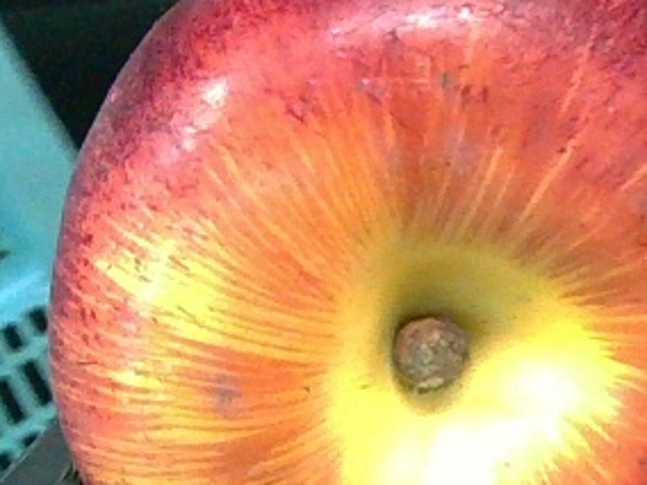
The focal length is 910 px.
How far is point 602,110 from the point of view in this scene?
0.215 ft

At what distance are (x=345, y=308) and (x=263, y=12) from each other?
0.024m

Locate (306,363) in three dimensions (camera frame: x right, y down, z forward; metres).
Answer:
(-0.001, 0.009, 0.072)

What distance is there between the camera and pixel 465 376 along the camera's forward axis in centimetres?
7.6

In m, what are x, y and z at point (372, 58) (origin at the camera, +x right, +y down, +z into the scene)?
(0.004, -0.014, 0.067)

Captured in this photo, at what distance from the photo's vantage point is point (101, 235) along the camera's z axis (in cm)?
7.2

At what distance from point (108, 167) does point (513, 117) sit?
0.032 meters

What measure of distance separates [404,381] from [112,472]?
2.5cm

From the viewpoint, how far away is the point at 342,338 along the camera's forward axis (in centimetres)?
7.2

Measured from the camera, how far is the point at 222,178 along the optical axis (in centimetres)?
6.8

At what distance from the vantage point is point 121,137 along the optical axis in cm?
7.2

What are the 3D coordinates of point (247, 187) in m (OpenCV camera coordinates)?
(-0.006, -0.004, 0.068)

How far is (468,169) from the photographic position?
6.8 centimetres

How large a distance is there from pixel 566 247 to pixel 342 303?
0.018m

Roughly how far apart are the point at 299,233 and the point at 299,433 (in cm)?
1.6

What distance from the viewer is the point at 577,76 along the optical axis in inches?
2.57

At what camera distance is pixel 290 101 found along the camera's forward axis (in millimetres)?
67
